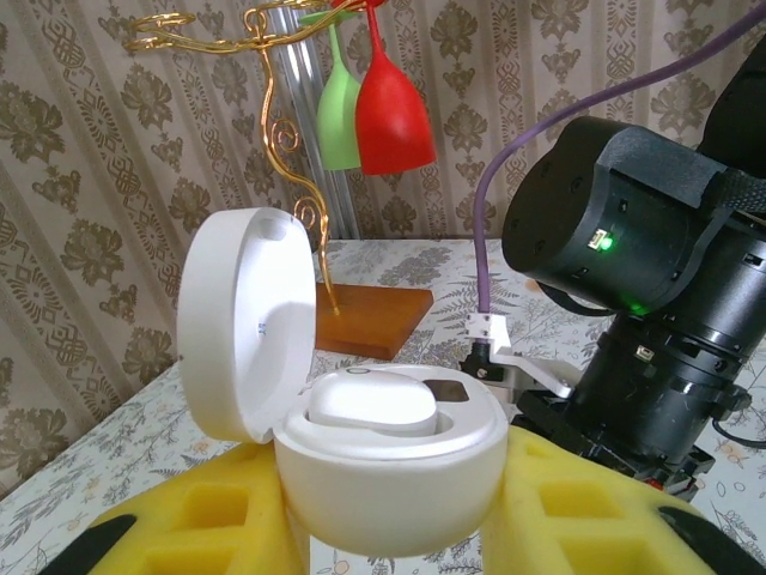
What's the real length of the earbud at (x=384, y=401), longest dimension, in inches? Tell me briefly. About 0.8in.
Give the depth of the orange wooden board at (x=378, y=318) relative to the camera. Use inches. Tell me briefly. Maybe 21.3in.
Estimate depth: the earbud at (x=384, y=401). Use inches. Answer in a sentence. That's 2.8in.
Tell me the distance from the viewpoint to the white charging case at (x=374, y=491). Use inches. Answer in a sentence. It's about 2.5in away.
